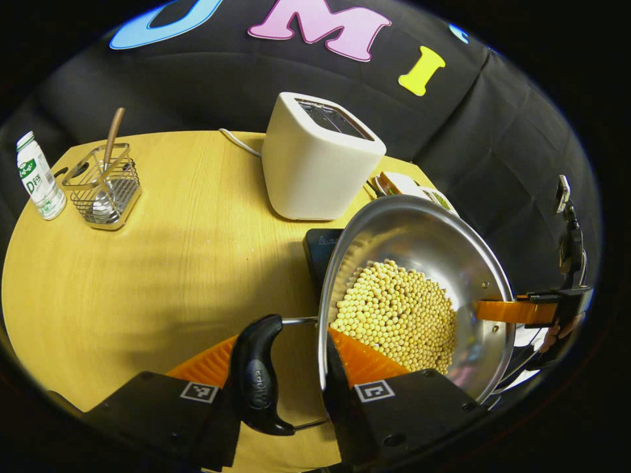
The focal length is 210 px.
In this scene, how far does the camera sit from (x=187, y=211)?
0.271 meters

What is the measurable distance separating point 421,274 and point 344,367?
195mm

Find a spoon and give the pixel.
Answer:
[103, 187]

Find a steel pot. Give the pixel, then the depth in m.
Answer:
(458, 256), 0.231 m

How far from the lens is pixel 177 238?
24.0 centimetres

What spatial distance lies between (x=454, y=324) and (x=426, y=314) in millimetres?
65

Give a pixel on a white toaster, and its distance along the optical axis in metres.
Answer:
[320, 157], 0.229 metres

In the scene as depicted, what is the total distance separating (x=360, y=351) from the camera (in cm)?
10.2

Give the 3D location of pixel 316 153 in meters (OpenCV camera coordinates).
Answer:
(0.003, -0.106, 0.224)

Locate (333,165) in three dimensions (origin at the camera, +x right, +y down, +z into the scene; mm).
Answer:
(23, -97, 242)

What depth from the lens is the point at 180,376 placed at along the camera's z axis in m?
0.060

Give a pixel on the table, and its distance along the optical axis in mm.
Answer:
[162, 263], 212 mm

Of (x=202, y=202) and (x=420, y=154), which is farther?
(x=420, y=154)

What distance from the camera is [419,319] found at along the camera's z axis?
0.650ft

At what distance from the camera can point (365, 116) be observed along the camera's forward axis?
0.625 m

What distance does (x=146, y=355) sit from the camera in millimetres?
136

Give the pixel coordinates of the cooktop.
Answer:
[320, 249]

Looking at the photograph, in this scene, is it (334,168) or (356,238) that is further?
(334,168)

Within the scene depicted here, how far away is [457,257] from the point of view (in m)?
0.232

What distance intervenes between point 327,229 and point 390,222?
0.094m

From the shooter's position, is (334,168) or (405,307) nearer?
(405,307)

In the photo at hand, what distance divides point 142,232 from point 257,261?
0.568ft

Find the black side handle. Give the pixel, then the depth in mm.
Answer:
[257, 378], 78 mm
